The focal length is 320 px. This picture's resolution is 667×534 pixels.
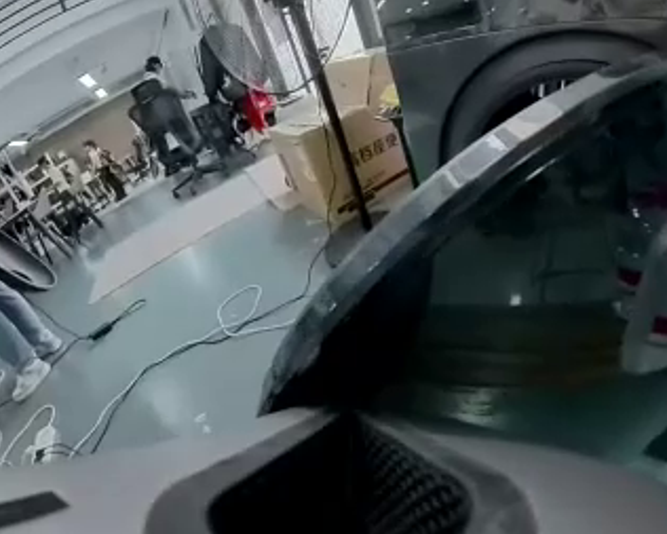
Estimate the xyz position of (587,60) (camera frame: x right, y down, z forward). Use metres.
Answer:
(0.244, -0.197, 0.216)

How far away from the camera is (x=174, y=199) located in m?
3.07

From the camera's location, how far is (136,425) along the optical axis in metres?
0.93

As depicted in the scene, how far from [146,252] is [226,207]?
26.44 inches

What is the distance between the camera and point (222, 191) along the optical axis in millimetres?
2729

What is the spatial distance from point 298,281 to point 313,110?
34.97 inches

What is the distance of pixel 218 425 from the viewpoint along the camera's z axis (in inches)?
33.90

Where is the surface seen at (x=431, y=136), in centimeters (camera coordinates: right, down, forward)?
(15.7, -21.0, 47.1)

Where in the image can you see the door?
[570, 243]

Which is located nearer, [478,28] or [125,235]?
[478,28]

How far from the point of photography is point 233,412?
2.900ft

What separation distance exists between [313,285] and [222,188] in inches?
76.43

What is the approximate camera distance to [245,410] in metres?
0.88

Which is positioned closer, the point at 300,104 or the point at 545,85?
the point at 545,85

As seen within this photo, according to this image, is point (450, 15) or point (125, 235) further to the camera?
point (125, 235)

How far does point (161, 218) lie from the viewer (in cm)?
269.9

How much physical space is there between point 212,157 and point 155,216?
1.26 m

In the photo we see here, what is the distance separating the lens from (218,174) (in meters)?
3.28
